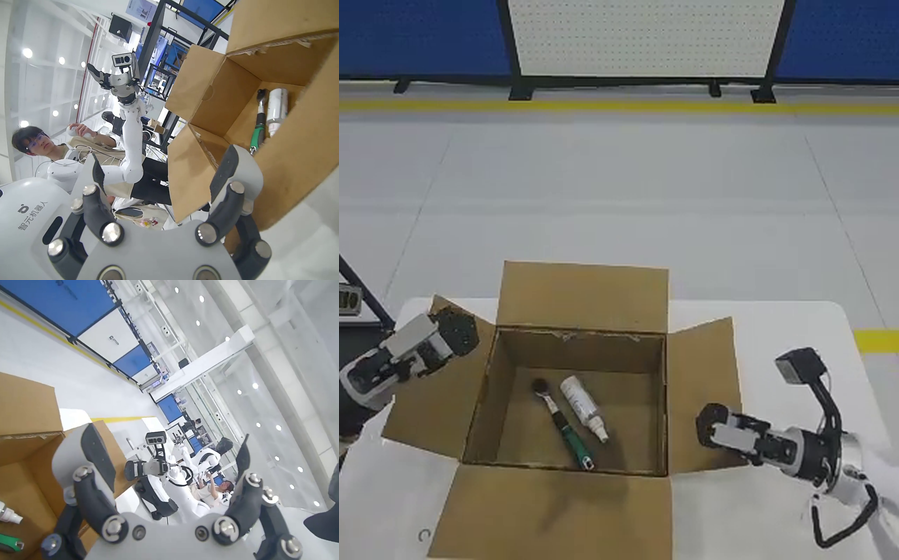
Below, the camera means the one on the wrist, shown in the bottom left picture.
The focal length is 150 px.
Looking at this photo, would you say pixel <308, 485> is nearer to the camera than pixel <310, 351>?

No.

Looking at this photo, would you say pixel <308, 327> is nearer to the camera than pixel <147, 300>?

Yes.

Looking at this photo, would you say pixel <143, 356> is nearer to the camera than pixel <31, 498>?

No.

Is pixel <326, 385> less than 600 cm out from the lens?

Yes.

